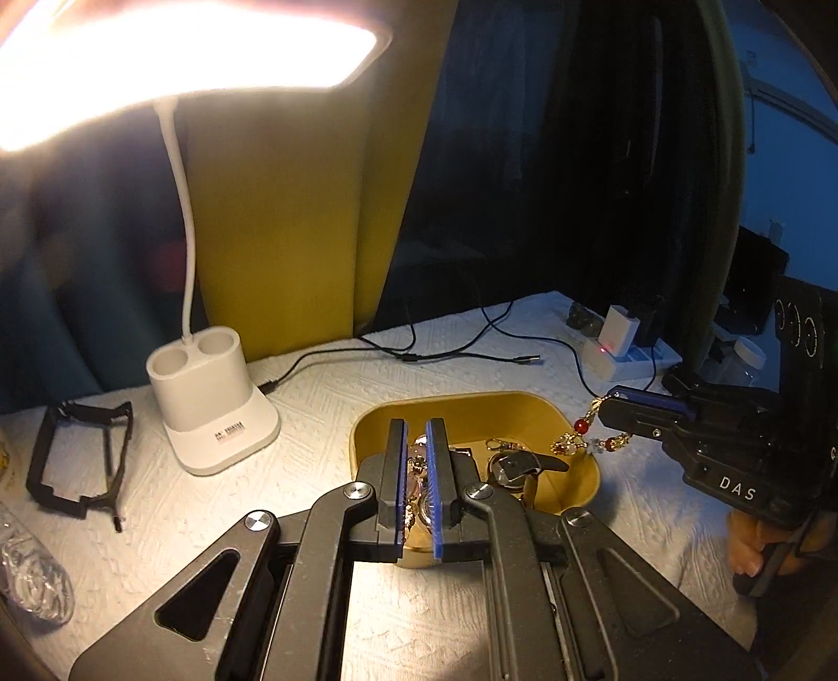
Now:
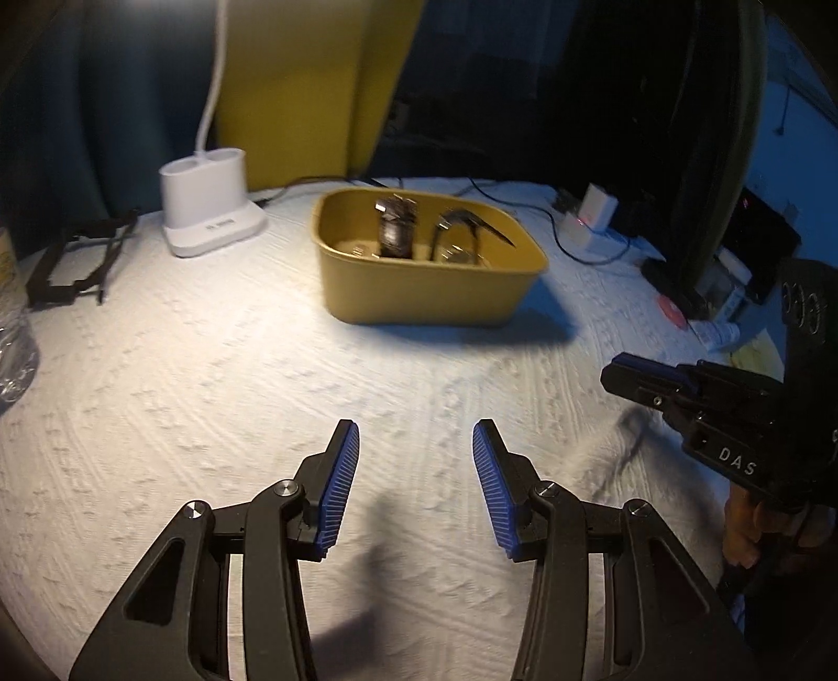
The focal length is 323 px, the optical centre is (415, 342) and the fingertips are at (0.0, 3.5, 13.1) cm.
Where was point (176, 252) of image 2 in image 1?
[187, 468]
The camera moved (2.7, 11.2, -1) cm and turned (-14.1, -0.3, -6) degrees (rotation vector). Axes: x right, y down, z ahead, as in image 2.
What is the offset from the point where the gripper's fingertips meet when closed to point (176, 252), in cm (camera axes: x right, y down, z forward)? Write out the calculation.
Same point in image 1: (187, 468)
Lens distortion: too large to triangulate
Depth ≈ 22.3 cm
Right of the camera ≈ -21.5 cm
Down from the camera ≈ -8.1 cm
Offset = (right, down, depth) - fingertips = (-21.5, -8.1, 22.3) - (0.0, 3.5, 13.1) = (-21.5, -11.6, 9.2) cm
Would closing now pinch that exact spot? no
